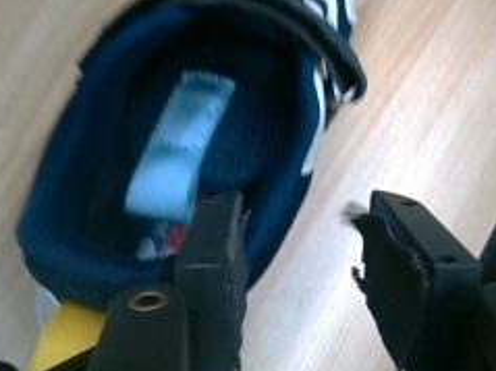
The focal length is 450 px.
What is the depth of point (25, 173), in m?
0.190
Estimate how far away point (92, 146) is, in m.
0.129
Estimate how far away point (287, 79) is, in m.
0.148
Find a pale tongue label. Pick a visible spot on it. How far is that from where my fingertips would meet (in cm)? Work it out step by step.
Where the fingertips would meet: pixel (296, 221), depth ≈ 10.8 cm
Pale tongue label: pixel (160, 191), depth ≈ 13.8 cm
Ahead = object depth - fingertip depth = 13.8 - 10.8 = 3.0 cm
Right of the fingertips ≈ -4.0 cm
Down from the fingertips ≈ -1.0 cm
Straight-line distance = √(ahead² + right² + down²) = √(3.0² + (-4.0)² + (-1.0)²) = 5.1 cm
